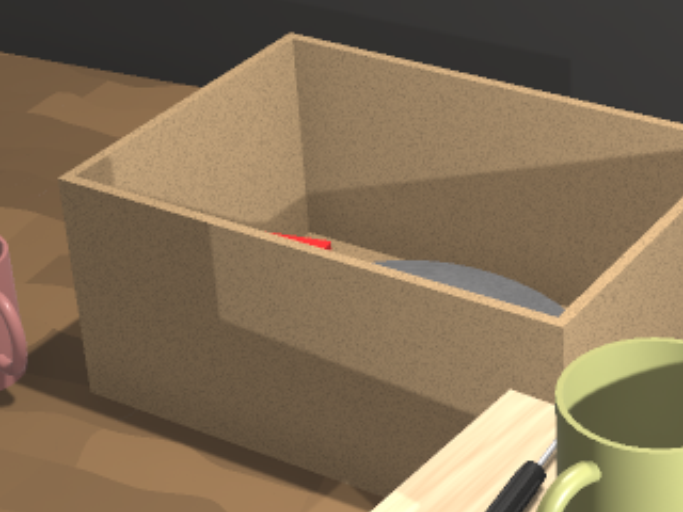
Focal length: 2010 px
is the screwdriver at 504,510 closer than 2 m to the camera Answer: Yes.
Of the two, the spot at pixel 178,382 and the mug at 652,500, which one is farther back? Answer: spot at pixel 178,382
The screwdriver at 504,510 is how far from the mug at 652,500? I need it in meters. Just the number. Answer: 0.10
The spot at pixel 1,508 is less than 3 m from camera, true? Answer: Yes.
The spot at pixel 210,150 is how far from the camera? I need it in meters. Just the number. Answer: 1.45
